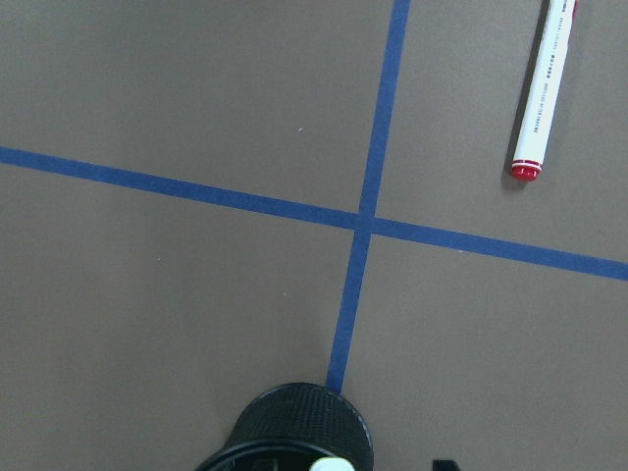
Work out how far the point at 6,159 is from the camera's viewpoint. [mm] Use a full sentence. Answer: The camera is separated from the point at 6,159 by 281 mm.
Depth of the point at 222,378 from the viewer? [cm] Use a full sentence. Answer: The distance from the camera to the point at 222,378 is 26.5 cm.
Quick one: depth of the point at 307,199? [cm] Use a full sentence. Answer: The range from the camera to the point at 307,199 is 26.9 cm.
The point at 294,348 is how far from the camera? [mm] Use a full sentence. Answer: The estimated depth of the point at 294,348 from the camera is 264 mm.
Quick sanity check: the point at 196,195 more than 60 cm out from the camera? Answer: No.
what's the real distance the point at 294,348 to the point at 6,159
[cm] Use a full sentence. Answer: The vector from the point at 294,348 to the point at 6,159 has a length of 21.4 cm.
